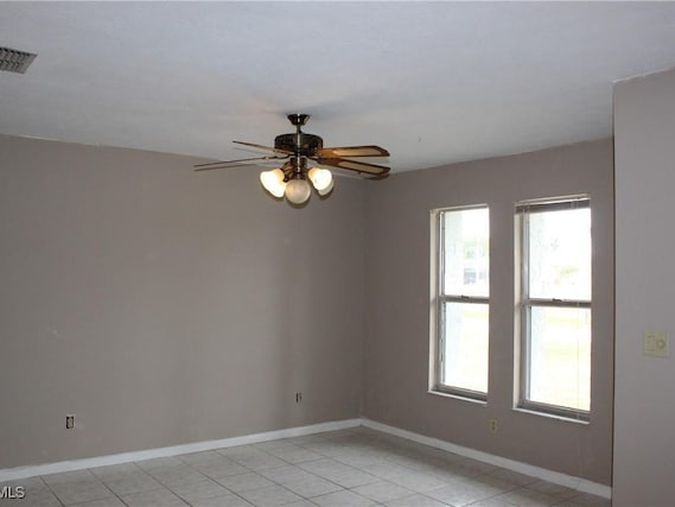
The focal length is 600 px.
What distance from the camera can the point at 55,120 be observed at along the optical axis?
3939 mm

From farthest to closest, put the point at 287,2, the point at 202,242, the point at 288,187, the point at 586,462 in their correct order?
the point at 202,242, the point at 586,462, the point at 288,187, the point at 287,2

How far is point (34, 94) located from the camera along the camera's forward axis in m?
3.37

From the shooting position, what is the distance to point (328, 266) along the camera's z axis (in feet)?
19.6

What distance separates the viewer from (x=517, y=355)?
4826mm

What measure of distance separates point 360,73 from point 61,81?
1572 mm

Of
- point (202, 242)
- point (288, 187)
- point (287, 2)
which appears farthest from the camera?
point (202, 242)

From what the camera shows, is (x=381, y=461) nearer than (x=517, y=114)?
No

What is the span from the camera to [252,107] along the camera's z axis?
360cm

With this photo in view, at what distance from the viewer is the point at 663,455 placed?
2817 mm

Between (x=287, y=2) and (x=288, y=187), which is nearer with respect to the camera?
(x=287, y=2)

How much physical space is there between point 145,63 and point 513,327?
11.1 ft

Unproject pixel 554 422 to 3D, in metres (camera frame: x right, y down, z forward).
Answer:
(1.61, 1.25, 4.51)

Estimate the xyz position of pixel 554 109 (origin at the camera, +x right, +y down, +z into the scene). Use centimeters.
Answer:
(129, -85, 362)

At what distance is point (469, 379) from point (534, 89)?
9.37 ft

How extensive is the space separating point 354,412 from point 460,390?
1.28 metres

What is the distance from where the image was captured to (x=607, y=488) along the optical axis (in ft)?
13.7

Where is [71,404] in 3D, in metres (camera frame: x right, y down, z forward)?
(-2.02, 1.14, 4.53)

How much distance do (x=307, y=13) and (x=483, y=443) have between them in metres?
3.88

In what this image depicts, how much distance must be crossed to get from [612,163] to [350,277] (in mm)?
2741

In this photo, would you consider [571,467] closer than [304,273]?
Yes

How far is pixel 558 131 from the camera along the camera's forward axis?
162 inches

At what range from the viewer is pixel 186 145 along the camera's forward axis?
471 centimetres
